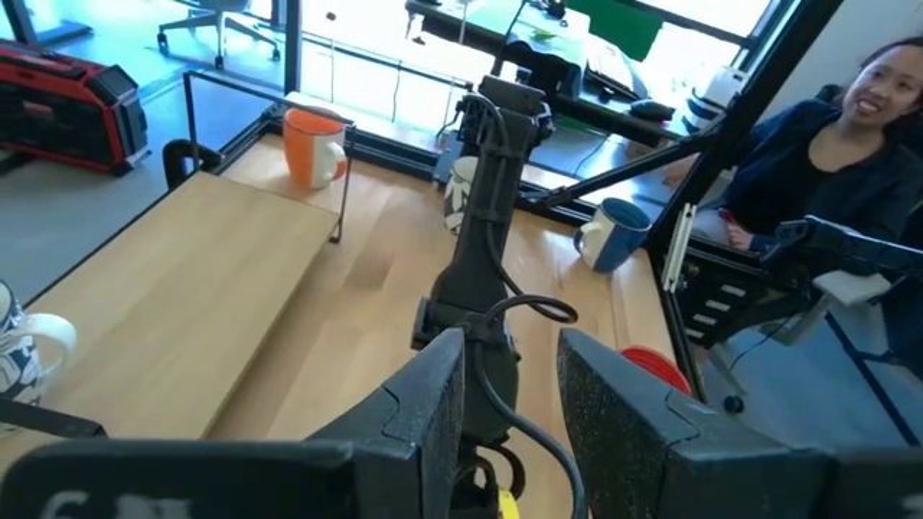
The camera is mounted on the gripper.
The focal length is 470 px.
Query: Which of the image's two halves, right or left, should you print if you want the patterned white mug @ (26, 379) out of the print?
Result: Right
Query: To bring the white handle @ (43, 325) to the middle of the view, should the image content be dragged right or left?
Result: Right
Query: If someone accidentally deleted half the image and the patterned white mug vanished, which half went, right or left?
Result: Left
